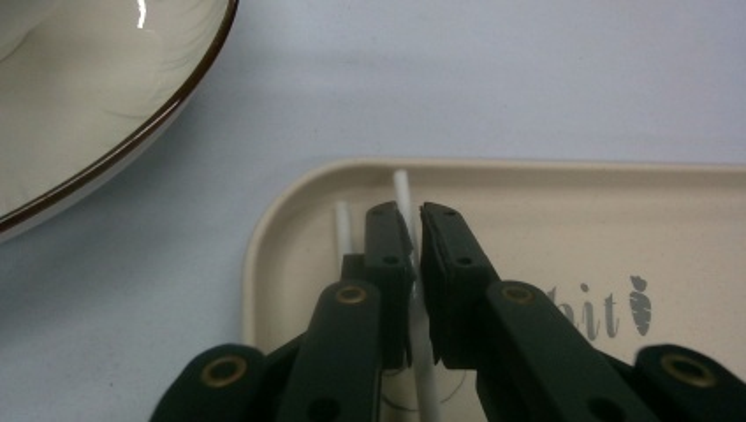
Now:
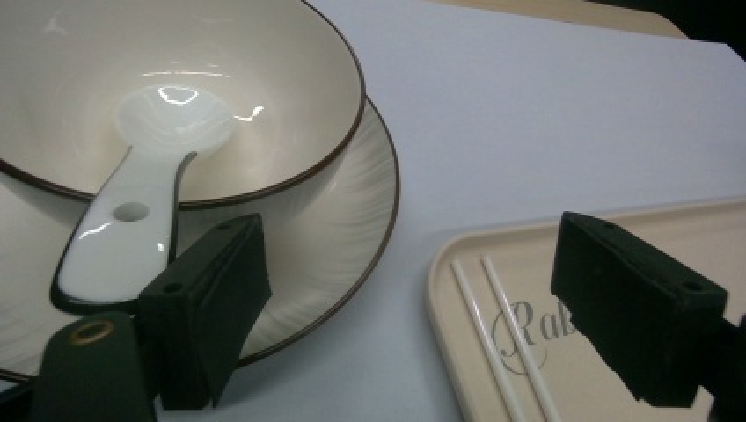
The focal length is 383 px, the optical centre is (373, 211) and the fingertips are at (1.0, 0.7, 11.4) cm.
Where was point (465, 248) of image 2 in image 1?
[364, 187]
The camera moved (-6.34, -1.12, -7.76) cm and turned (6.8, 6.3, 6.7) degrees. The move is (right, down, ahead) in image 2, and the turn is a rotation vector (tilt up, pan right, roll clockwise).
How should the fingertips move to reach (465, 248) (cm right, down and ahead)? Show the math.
Match in image 1: (364, 187)
Lens distortion: small
With the camera's turn undone = (364, 187) rotated by (-6.8, -6.3, -6.7) degrees = (322, 236)
Shift in x = 322 − 465 = -143 px
Pixels from centre = 322 − 373 = -51 px
Depth = (focal length × move right − pixels from centre × move ahead) / shift = (383 × (-6.34) − (-51) × (-7.76)) / (-143) = (-2428.22 − 395.76) / (-143) = -2823.98 / (-143) = 19.7 cm
Right of the camera = (x − centre x) × depth / focal length = (465 − 373) × 19.7 / 383 = 4.7 cm
Down from the camera = (y − centre y) × depth / focal length = (248 − 211) × 19.7 / 383 = 1.9 cm
From the fingertips = (right, down, depth) − fingertips = (4.7, 1.9, 19.7) − (1.0, 0.7, 11.4) = (3.7, 1.2, 8.3) cm
Would closing now pinch that exact spot? no
